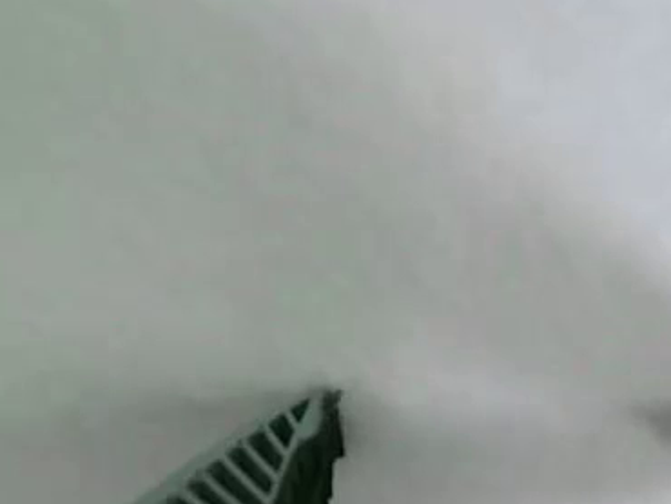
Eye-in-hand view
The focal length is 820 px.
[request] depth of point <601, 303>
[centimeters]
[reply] 12.1 cm.
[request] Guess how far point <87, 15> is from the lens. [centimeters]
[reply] 11.3 cm.
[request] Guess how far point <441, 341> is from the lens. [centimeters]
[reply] 12.6 cm.
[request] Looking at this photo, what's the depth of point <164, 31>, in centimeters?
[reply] 11.2 cm.
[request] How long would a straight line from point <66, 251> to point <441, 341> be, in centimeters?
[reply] 5.9 cm.
